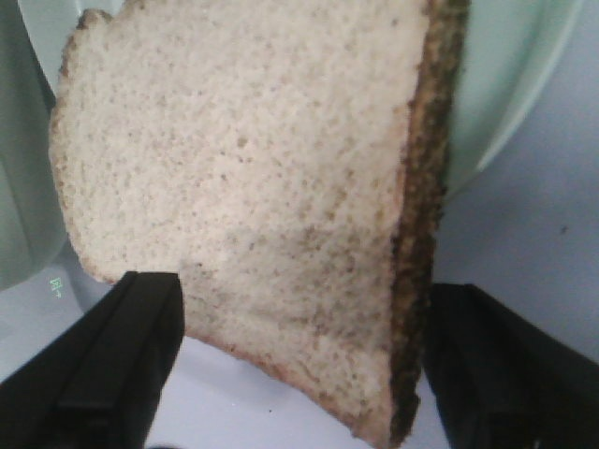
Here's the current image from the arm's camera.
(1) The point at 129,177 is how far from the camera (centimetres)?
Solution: 14.8 centimetres
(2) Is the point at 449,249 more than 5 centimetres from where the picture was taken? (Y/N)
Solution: Y
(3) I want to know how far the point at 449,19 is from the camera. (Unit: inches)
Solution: 3.5 inches
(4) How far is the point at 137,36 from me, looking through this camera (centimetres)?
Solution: 13.7 centimetres
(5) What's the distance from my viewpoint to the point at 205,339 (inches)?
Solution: 5.2 inches
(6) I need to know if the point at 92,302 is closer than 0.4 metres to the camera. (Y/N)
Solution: Y
